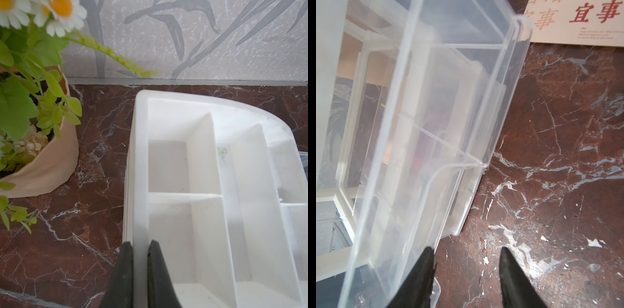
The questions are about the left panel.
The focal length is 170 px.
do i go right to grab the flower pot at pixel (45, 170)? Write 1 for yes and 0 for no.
0
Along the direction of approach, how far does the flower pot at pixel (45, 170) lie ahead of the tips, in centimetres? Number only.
12.2
